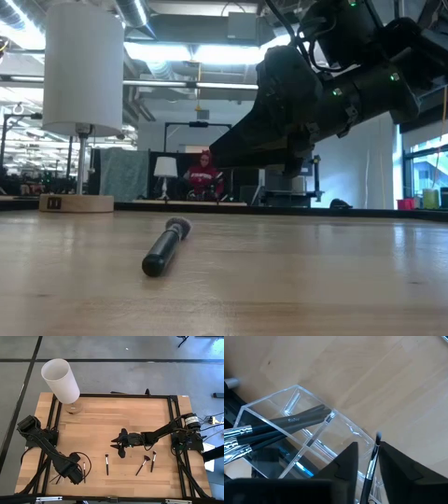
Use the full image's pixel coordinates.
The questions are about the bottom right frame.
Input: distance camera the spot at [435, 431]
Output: Around 15.8 centimeters.
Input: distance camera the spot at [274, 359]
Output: Around 18.1 centimeters.
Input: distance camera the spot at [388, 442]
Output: Around 18.1 centimeters.
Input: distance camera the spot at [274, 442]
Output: Around 15.4 centimeters.
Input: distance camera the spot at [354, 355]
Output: Around 15.2 centimeters.
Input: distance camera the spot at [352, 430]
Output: Around 19.0 centimeters.
